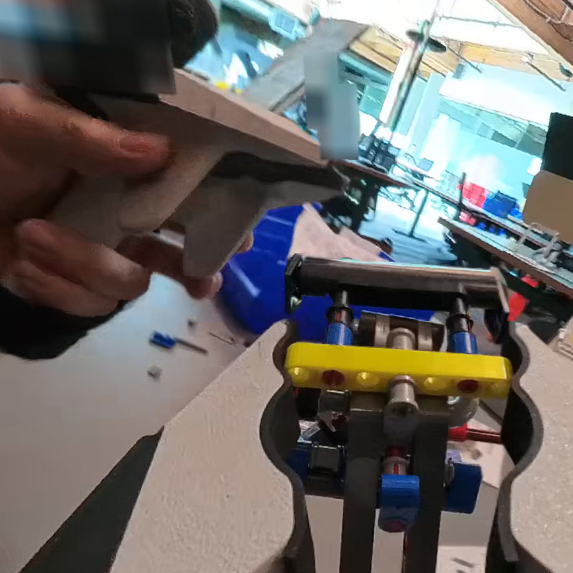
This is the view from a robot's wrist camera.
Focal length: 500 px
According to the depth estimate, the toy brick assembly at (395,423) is 10.8 centimetres from the camera.
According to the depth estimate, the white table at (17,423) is 39.9 centimetres from the camera.
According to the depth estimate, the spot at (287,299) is 14.4 centimetres from the camera.
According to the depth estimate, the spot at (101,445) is 39.7 centimetres from the camera.
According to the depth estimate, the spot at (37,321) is 23.8 centimetres from the camera.
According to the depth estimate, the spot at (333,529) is 36.6 centimetres from the camera.
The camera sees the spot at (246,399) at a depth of 10.1 centimetres.
